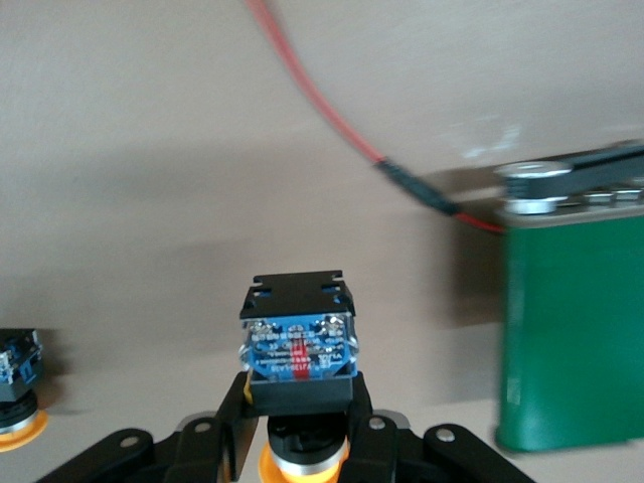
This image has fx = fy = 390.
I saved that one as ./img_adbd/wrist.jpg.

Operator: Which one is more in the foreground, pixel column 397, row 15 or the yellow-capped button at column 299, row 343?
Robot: The yellow-capped button at column 299, row 343.
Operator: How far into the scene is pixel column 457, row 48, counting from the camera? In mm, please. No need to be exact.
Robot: Around 220 mm.
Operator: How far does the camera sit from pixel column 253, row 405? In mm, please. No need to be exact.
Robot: Around 125 mm.
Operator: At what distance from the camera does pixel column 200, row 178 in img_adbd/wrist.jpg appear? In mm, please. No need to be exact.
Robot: Around 240 mm.
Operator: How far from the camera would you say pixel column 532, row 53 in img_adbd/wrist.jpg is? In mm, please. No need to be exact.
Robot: Around 222 mm.
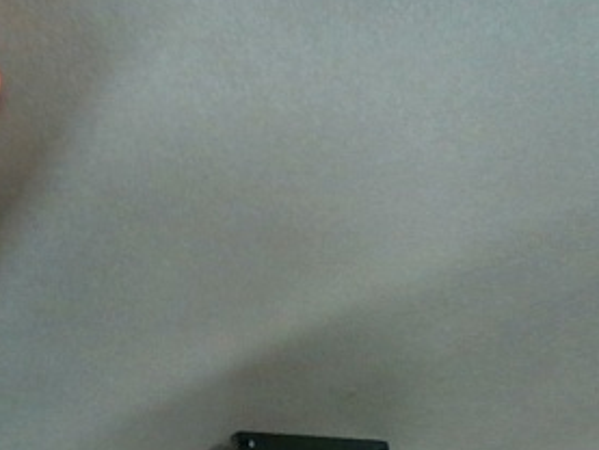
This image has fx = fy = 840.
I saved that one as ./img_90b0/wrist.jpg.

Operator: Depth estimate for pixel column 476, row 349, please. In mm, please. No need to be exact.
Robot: Around 171 mm.
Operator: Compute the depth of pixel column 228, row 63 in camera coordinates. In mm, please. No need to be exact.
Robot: Around 156 mm.
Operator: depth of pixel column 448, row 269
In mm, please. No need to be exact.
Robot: Around 166 mm.
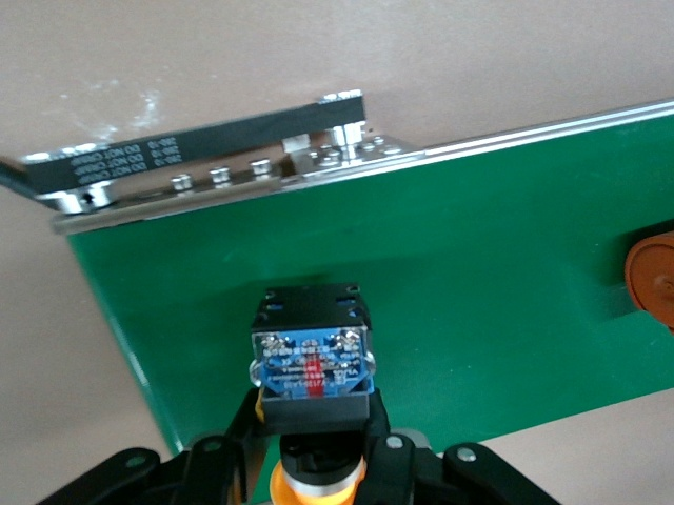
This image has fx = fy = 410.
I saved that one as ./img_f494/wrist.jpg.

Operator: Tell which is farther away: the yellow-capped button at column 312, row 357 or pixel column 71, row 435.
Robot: Pixel column 71, row 435.
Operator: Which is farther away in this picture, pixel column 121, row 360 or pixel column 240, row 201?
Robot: Pixel column 121, row 360.
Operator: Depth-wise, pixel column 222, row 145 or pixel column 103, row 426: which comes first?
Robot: Pixel column 222, row 145.
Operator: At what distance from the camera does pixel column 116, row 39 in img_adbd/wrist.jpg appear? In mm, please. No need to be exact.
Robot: Around 210 mm.
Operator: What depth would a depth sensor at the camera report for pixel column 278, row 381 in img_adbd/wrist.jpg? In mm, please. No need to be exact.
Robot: Around 122 mm.
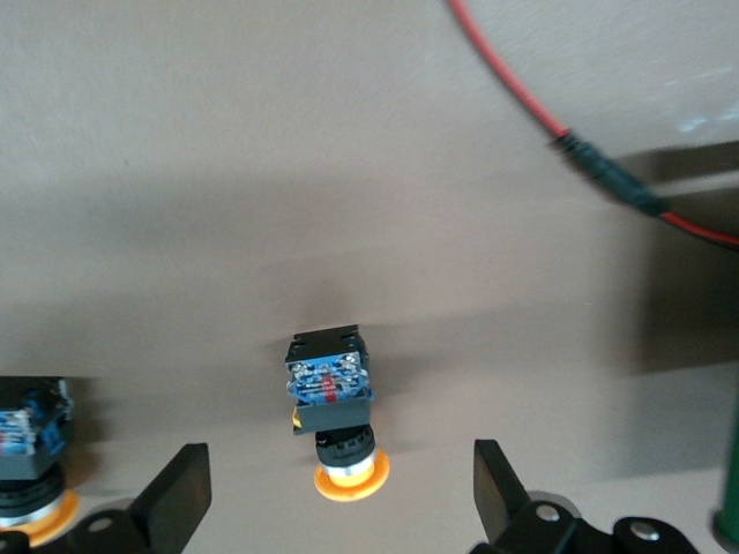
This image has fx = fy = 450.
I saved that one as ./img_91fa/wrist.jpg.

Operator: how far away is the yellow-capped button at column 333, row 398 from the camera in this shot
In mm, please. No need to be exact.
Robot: Around 203 mm.
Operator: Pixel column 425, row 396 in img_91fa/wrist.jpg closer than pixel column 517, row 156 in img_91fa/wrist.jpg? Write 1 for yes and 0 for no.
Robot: 0
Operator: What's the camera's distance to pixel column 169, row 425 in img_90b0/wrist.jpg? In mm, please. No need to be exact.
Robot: Around 170 mm.
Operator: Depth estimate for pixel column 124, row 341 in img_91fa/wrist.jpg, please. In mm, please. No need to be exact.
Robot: Around 219 mm.
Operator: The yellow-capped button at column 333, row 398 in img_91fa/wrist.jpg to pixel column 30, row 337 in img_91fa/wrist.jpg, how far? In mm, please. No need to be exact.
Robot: Around 152 mm.
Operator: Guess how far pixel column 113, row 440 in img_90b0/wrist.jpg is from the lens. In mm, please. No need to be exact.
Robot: Around 170 mm.
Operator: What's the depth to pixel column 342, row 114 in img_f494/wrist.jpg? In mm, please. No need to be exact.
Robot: Around 169 mm.
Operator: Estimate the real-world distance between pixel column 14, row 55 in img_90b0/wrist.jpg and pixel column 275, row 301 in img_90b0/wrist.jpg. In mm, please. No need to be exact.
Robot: Around 63 mm.
